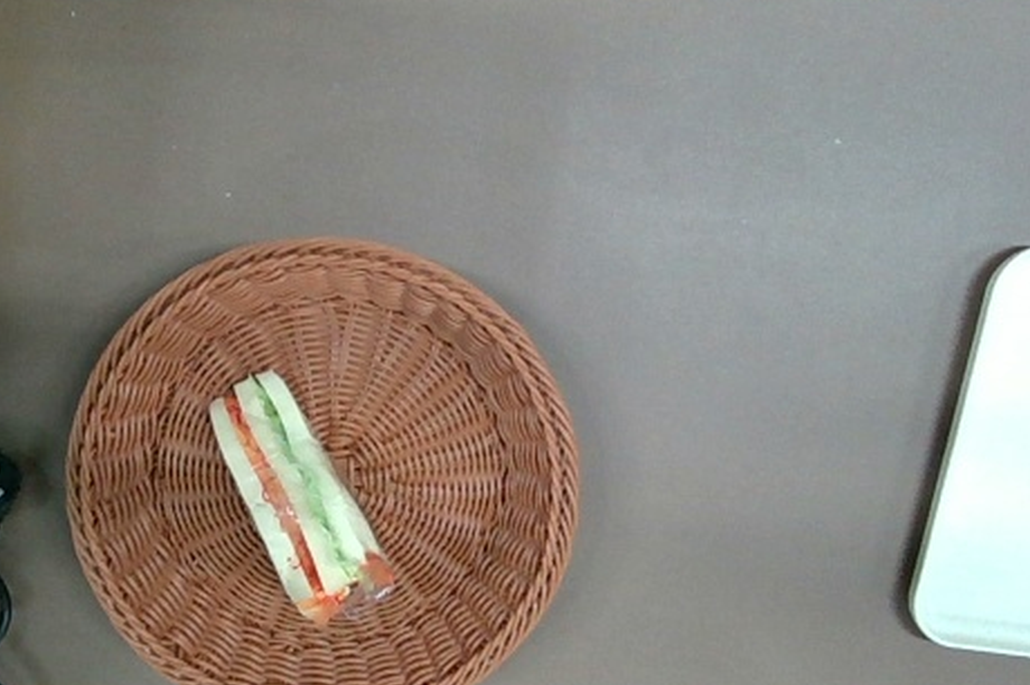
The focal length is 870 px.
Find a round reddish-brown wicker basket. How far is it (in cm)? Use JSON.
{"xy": [431, 399], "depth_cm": 52.8}
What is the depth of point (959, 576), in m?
0.56
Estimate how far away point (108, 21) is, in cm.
50.8
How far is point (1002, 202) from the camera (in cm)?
53.1
